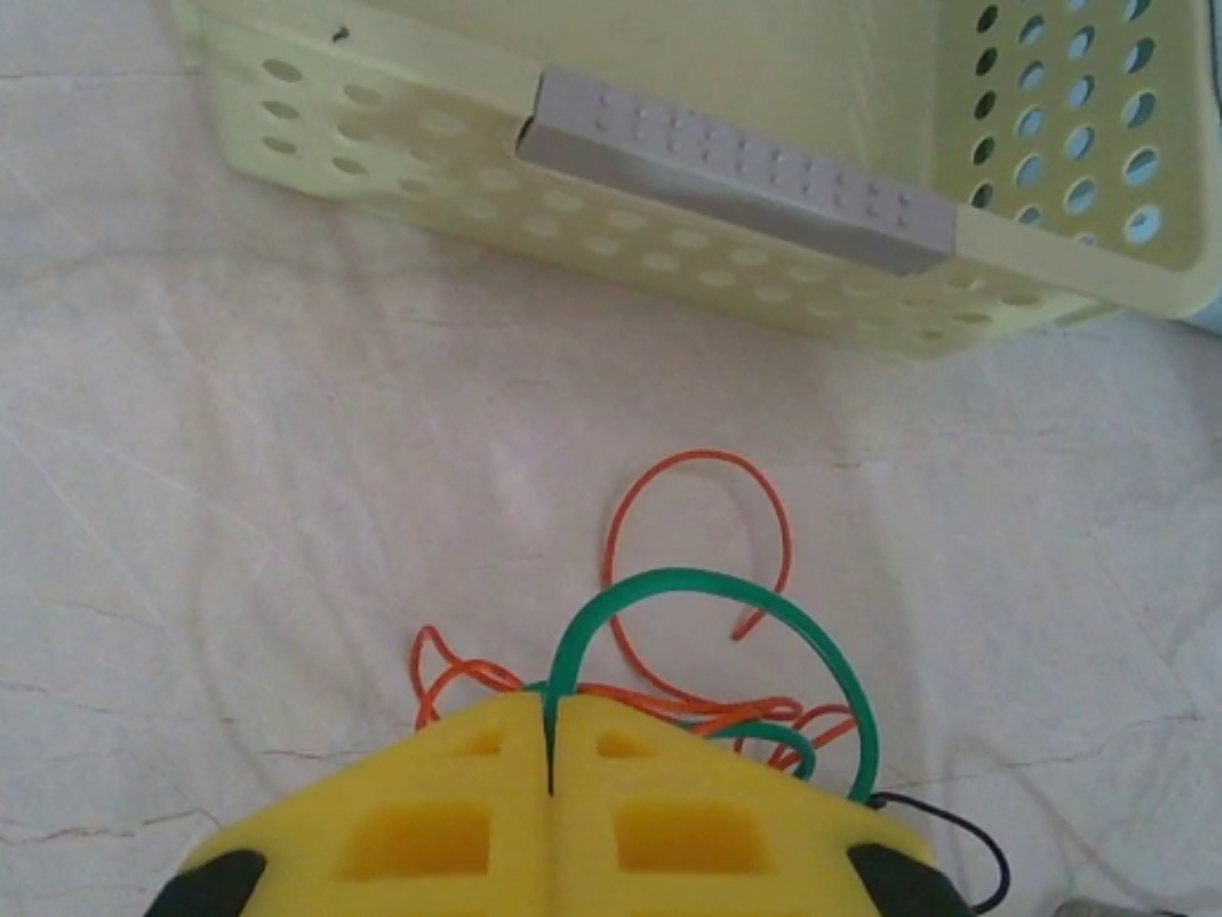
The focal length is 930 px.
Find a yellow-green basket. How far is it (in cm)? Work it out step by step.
Pixel: (745, 275)
Opposite edges: (211, 92), (1216, 92)
Apparent span = 1216 - 211 = 1005 px
Physical span ≈ 20.7 cm
Distance from the camera = focal length × physical span / apparent span = 930 × 20.7 / 1005 = 19.2 cm
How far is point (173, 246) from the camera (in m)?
0.206
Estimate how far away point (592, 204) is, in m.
0.189
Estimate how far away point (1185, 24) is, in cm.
20.1
